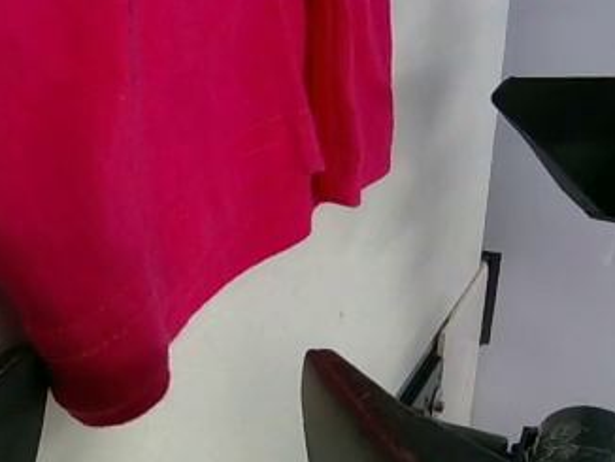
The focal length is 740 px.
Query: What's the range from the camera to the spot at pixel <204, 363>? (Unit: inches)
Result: 8.7 in
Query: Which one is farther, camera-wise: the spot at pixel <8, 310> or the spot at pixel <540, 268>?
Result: the spot at pixel <540, 268>
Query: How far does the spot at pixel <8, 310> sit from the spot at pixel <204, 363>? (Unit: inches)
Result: 3.6 in
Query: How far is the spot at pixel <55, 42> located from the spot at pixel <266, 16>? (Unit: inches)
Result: 3.7 in
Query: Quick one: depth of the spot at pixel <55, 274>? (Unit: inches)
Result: 5.0 in
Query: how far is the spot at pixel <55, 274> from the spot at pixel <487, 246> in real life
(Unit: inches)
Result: 25.1 in
